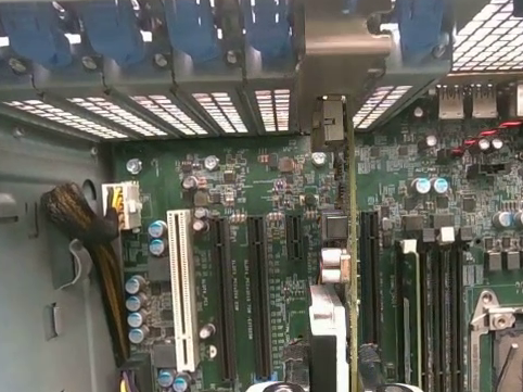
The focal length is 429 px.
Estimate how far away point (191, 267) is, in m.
0.229
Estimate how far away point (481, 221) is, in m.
0.241
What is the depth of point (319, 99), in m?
0.144
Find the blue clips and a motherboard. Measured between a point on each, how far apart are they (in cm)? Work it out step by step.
Blue clips: pixel (192, 28), depth ≈ 11.0 cm
Motherboard: pixel (251, 181), depth ≈ 23.5 cm
Gap in the image plane ≈ 2.6 cm
Depth gap = 23.5 − 11.0 = 12.5 cm
Total distance = √(gap in the image plane² + depth gap²) = √(2.6² + 12.5²) = 12.8 cm
